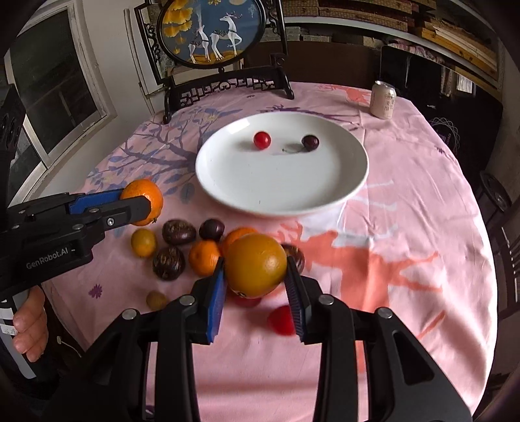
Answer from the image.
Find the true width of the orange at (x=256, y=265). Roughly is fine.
roughly 0.03 m

